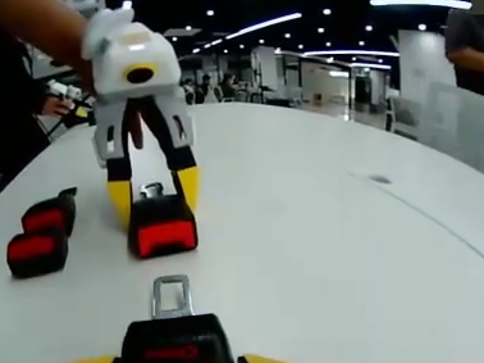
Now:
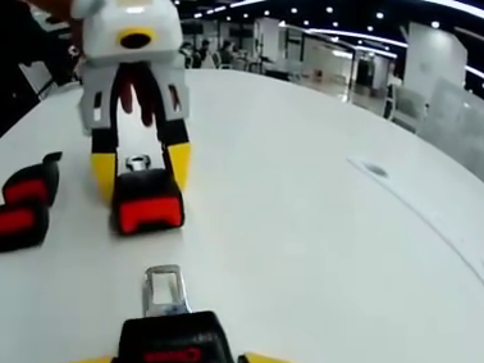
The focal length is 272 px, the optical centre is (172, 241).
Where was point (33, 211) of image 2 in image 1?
[52, 237]
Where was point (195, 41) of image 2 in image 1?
[196, 77]
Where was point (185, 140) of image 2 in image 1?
[192, 164]
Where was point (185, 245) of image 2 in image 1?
[199, 265]
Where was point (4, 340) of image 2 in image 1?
[25, 357]
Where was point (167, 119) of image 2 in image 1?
[174, 147]
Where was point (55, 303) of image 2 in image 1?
[76, 321]
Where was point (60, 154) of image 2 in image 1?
[75, 189]
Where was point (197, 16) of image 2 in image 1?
[196, 51]
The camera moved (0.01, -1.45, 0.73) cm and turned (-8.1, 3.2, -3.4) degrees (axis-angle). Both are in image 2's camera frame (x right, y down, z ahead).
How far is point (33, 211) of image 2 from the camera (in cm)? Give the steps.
Match in image 1: (52, 237)
Lens distortion: too large to triangulate
Depth ≈ 19.1 cm
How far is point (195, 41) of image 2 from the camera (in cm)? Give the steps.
Match in image 1: (196, 77)
Lens distortion: too large to triangulate
Depth ≈ 506.7 cm
